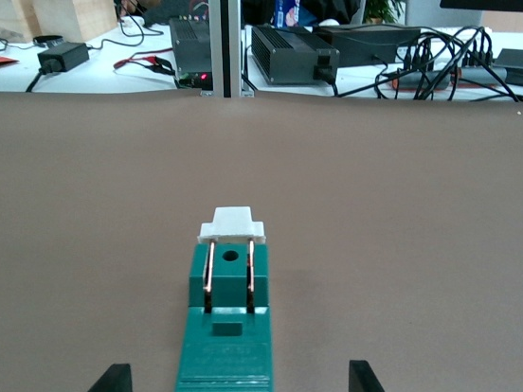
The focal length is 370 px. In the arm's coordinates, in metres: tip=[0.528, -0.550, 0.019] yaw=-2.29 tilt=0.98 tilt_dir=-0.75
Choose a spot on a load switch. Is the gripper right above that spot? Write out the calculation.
Load switch: pixel (227, 373)
Where the gripper would land: (242, 370)
Error right in the image ≈ -0.006 m
Error up in the image ≈ -0.002 m
Image right, in the arm's axes = (cos(yaw), sin(yaw)) = (cos(-2.29), sin(-2.29)) = (-0.659, -0.752)
Image up, in the arm's axes = (-sin(yaw), cos(yaw)) = (0.752, -0.659)
Move = error right × image right + error up × image up = -0.006 × (-0.659, -0.752) + (-0.002) × (0.752, -0.659) = (0.002, 0.006) m
Goal = tip + move = (0.528, -0.550) + (0.002, 0.006) = (0.530, -0.544) m
Length of the move = √(0.002² + 0.006²) = 0.006 m
Lined up (within 0.02 m)? 0.006 < 0.02, so yes
